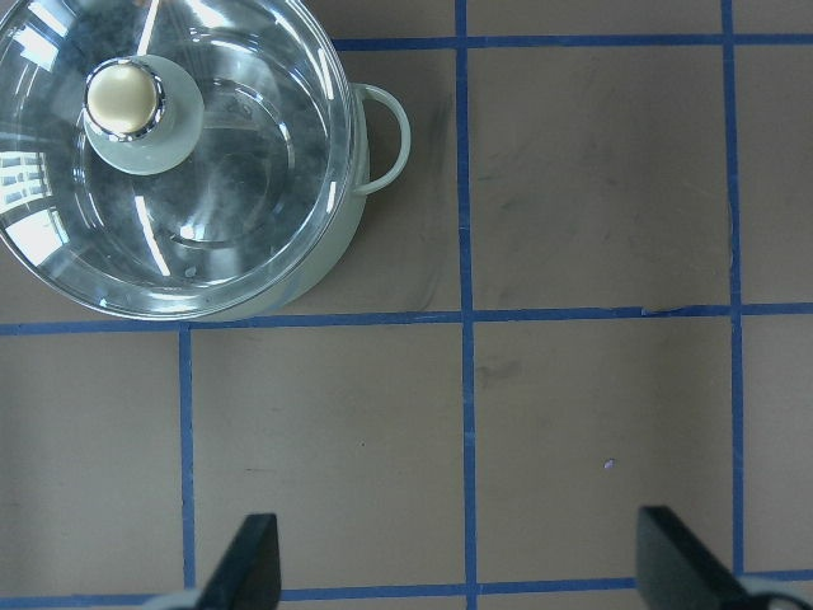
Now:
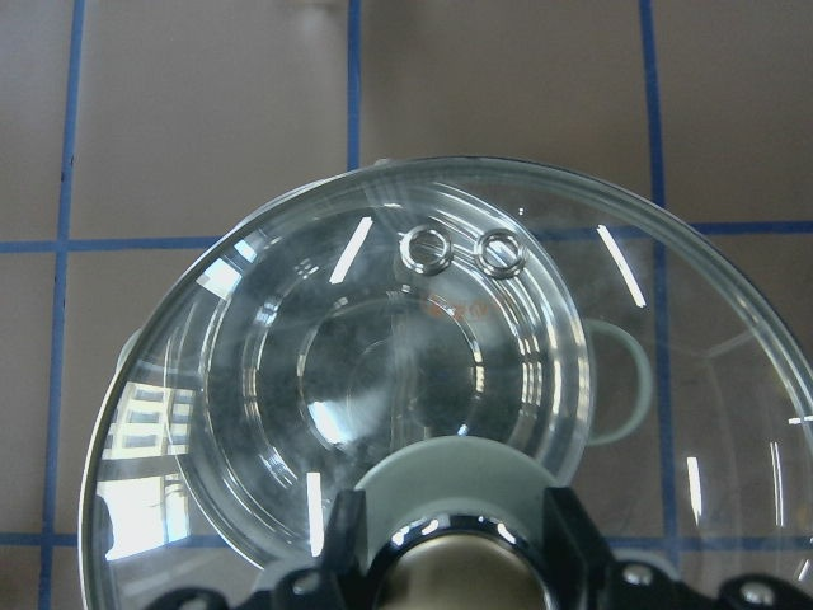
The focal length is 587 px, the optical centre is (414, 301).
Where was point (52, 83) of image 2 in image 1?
out of view
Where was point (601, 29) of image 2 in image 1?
out of view
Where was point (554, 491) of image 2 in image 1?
moved
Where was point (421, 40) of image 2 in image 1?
out of view
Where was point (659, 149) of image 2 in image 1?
out of view
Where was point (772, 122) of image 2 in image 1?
out of view
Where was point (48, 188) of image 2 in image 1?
out of view
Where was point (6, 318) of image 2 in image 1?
out of view
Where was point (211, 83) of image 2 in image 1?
out of view
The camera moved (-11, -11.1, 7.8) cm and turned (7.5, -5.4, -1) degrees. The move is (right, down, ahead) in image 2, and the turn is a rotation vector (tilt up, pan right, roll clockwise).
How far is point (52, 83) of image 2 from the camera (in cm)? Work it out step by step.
Match in image 1: out of view, so can't triangulate
Depth ≈ 49.6 cm
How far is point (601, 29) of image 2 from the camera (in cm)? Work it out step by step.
Match in image 1: out of view, so can't triangulate
Depth ≈ 46.6 cm
